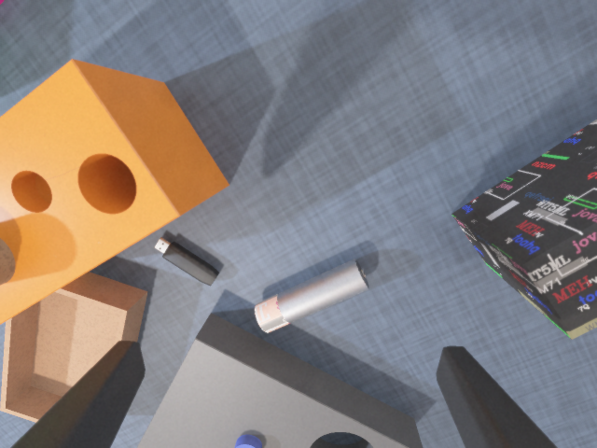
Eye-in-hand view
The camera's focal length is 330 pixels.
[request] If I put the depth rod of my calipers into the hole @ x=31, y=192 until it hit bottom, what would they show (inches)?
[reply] Approx. 0.4 in
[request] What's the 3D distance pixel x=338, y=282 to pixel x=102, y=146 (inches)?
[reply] Approx. 4.9 in
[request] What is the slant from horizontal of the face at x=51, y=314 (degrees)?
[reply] Approx. 0 degrees
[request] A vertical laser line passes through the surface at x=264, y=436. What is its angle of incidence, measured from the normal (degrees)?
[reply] Approx. 1 degree
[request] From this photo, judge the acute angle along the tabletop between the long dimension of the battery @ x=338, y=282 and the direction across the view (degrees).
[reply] Approx. 29 degrees
